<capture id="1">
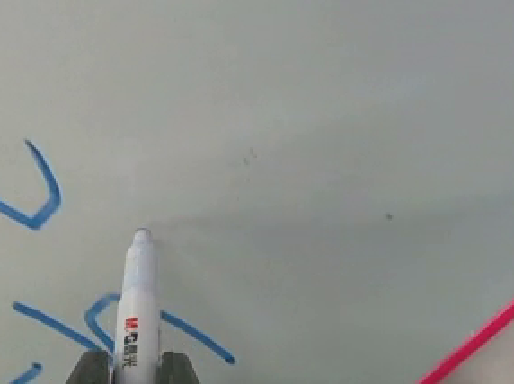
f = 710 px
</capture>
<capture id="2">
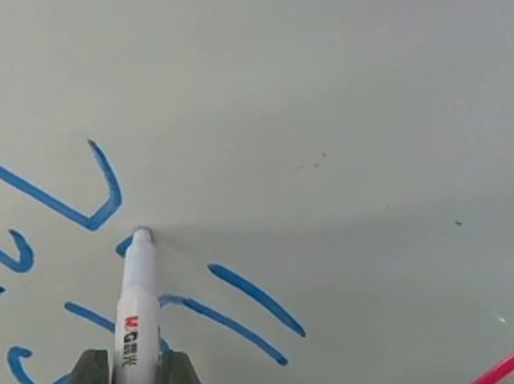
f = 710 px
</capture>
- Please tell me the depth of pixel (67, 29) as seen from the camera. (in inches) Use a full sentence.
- The distance between the camera and pixel (67, 29) comes out to 6 inches.
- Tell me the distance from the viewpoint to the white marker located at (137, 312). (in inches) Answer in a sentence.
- Looking through the camera, the white marker located at (137, 312) is about 6 inches away.
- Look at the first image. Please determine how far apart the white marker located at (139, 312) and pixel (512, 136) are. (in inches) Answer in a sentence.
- The direct distance between the white marker located at (139, 312) and pixel (512, 136) works out to 4 inches.
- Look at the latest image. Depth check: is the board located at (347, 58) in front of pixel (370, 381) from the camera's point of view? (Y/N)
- Y.
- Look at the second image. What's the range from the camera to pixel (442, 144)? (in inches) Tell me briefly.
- Pixel (442, 144) appears at a camera distance of 7 inches.
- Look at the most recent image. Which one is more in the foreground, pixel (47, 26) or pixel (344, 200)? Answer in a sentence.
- Of pixel (47, 26) and pixel (344, 200), the lower depth value goes to pixel (47, 26).
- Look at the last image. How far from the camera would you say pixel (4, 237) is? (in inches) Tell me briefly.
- Pixel (4, 237) has a depth from the camera of 7 inches.
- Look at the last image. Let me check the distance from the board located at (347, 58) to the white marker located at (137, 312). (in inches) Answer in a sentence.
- The Euclidean distance from the board located at (347, 58) to the white marker located at (137, 312) measures 3 inches.
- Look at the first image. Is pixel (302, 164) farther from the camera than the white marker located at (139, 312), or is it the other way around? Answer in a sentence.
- Of pixel (302, 164) and the white marker located at (139, 312), the more distant from the viewpoint is pixel (302, 164).
